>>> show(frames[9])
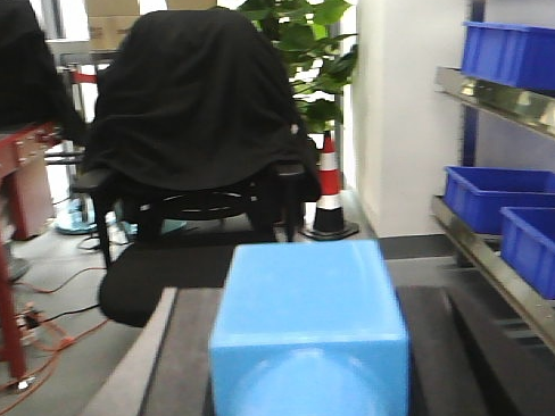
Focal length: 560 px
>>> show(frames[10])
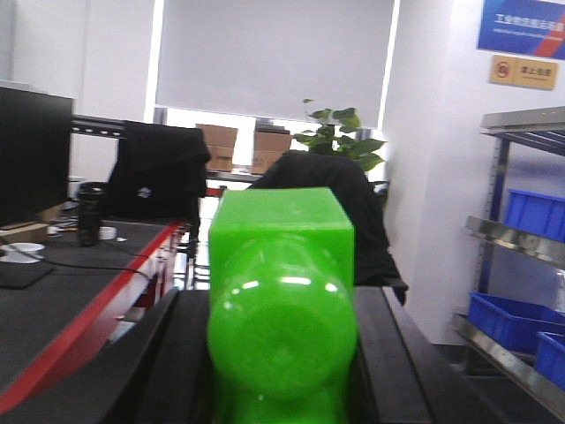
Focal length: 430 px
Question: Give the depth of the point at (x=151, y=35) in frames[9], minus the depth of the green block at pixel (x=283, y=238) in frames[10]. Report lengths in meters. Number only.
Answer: 1.61

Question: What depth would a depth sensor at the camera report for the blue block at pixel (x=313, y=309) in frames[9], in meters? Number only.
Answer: 0.09

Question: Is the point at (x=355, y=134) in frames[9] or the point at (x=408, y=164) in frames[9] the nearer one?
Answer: point at (x=408, y=164) in frames[9]

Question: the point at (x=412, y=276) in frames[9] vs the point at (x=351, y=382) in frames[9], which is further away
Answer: point at (x=412, y=276) in frames[9]

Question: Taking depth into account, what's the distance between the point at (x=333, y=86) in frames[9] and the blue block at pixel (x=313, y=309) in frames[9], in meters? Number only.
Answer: 2.62

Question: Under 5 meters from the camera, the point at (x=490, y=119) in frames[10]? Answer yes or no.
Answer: yes

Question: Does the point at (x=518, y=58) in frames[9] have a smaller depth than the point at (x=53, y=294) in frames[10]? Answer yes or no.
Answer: no

